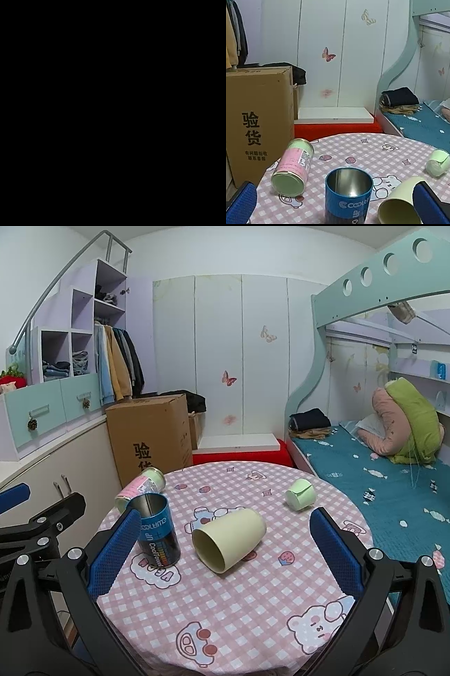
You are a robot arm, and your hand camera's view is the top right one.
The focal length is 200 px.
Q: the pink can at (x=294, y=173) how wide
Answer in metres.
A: ~0.064 metres
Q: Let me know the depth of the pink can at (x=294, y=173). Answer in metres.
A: ~0.351 metres
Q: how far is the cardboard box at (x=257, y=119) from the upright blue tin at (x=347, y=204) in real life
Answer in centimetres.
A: ~99.8 centimetres
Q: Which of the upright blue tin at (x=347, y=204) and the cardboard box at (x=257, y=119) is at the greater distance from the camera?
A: The cardboard box
